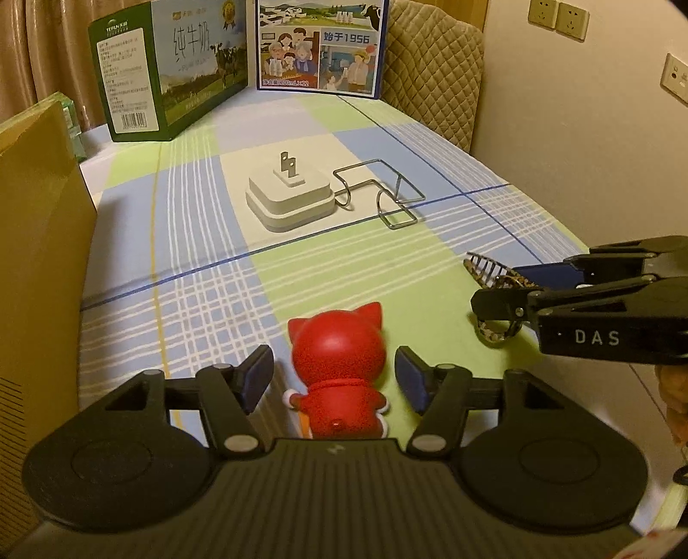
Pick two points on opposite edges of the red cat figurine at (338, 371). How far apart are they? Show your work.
True size ≈ 3.8 cm
Edges: (297, 373), (382, 369)
Size in pixels = √((382 − 297)² + (373 − 369)²) = 85 px
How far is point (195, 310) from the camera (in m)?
0.20
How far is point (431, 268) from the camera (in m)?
0.23
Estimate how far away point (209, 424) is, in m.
0.07
